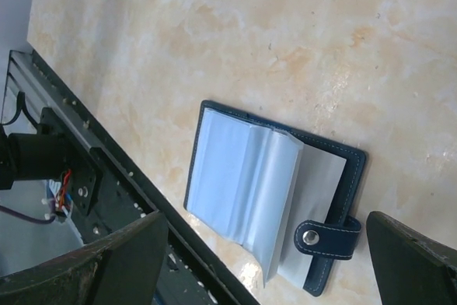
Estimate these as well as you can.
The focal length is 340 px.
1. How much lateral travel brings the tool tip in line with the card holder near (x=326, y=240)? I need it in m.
right 0.035 metres
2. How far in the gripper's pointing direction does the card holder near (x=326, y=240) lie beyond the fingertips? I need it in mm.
18 millimetres
